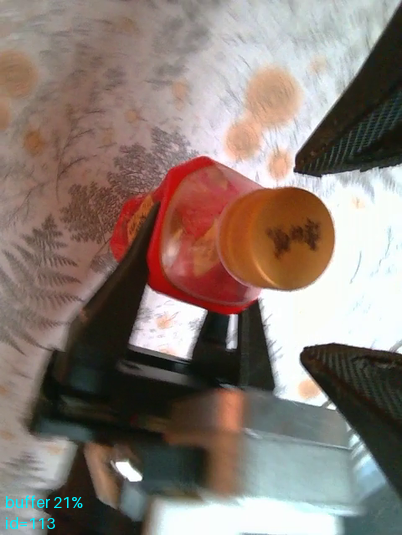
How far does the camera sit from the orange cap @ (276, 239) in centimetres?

8.7

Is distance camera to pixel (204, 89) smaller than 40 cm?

yes

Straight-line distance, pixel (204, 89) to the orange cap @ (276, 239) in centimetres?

23.6

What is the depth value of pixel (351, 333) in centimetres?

33.2

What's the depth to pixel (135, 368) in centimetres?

13.2

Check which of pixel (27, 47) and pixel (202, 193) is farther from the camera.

pixel (27, 47)

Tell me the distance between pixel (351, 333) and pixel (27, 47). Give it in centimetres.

39.5

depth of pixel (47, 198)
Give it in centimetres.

30.4

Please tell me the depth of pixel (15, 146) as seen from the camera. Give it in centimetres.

29.2

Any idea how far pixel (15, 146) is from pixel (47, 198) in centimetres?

5.2

